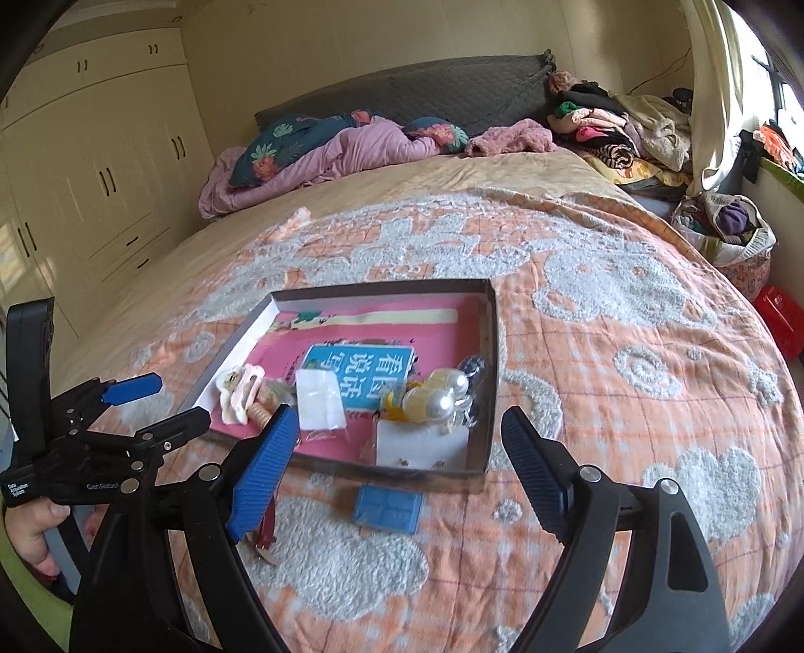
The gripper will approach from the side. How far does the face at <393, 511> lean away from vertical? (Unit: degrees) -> 79
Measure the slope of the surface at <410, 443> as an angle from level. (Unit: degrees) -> 45
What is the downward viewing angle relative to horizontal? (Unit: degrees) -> 37
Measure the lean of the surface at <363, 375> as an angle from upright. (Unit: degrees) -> 86
